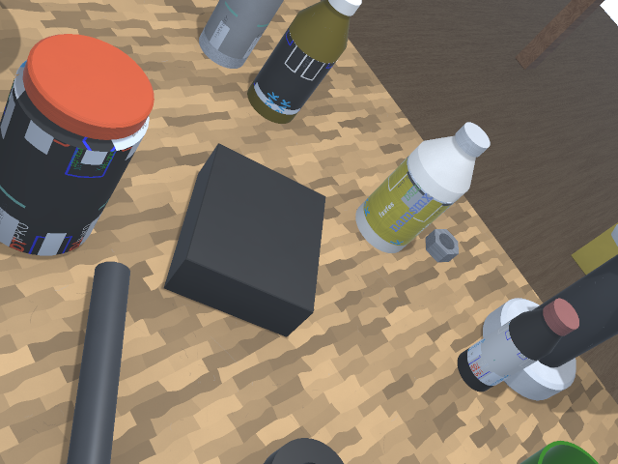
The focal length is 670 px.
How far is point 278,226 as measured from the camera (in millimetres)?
560

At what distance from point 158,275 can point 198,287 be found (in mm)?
35

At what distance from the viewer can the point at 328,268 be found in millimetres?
629

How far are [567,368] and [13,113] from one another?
55.6 cm

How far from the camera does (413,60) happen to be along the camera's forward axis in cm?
269.1

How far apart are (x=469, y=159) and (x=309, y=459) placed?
0.299 meters

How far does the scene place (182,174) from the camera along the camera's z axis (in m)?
0.599

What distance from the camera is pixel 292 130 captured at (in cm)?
71.7

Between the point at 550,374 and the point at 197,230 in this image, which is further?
the point at 550,374

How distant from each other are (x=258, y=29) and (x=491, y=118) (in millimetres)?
2255

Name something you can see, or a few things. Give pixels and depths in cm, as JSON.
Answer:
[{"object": "box", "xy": [249, 244], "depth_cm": 53.2}, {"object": "nut", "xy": [441, 246], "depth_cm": 71.2}, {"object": "bottle", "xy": [516, 345], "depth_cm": 59.0}]

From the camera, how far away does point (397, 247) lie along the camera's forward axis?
0.681 metres

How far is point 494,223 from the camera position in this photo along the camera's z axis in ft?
7.612

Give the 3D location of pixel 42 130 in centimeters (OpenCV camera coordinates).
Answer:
(-15.2, -5.8, 39.1)

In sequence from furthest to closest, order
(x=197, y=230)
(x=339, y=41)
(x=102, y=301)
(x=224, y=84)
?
(x=224, y=84) > (x=339, y=41) > (x=197, y=230) > (x=102, y=301)

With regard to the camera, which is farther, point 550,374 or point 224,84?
point 224,84

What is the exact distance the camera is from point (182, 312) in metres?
0.519

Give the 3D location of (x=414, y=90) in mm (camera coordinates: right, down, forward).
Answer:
(404, -541, 2555)
